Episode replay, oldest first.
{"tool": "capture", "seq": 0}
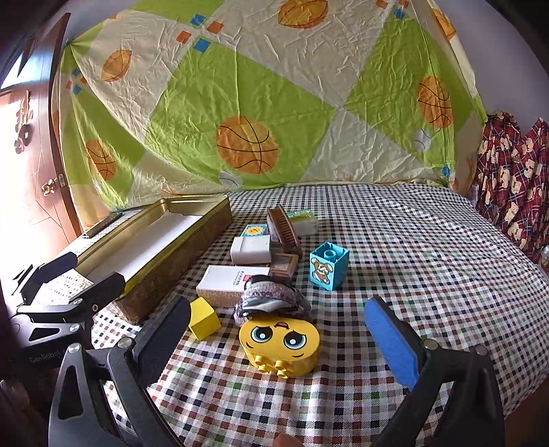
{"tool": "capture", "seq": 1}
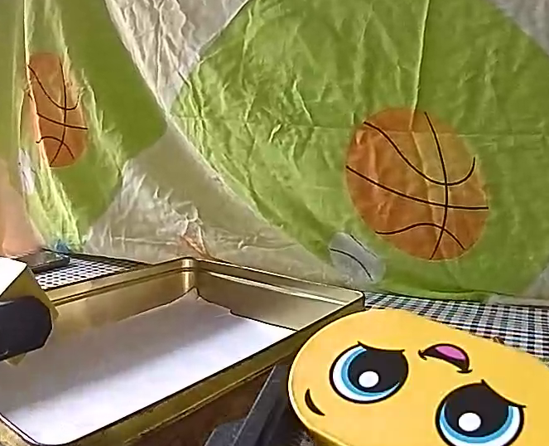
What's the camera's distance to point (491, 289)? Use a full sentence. Point (491, 289) has a depth from the camera of 50.8 centimeters.
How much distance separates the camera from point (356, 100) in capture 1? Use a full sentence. The depth at point (356, 100) in capture 1 is 52.3 centimeters.
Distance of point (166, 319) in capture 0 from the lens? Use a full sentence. From where the picture was taken, point (166, 319) in capture 0 is about 8.0 centimeters away.
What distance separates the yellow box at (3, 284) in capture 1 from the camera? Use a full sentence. The depth at the yellow box at (3, 284) in capture 1 is 16.5 centimeters.
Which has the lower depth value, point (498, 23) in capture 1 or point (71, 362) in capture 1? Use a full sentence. Of point (71, 362) in capture 1 and point (498, 23) in capture 1, the one nearer the lens is point (71, 362) in capture 1.
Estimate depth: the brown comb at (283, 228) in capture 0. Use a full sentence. The camera sees the brown comb at (283, 228) in capture 0 at a depth of 29.8 centimeters.
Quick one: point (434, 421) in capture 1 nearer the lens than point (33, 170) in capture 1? yes
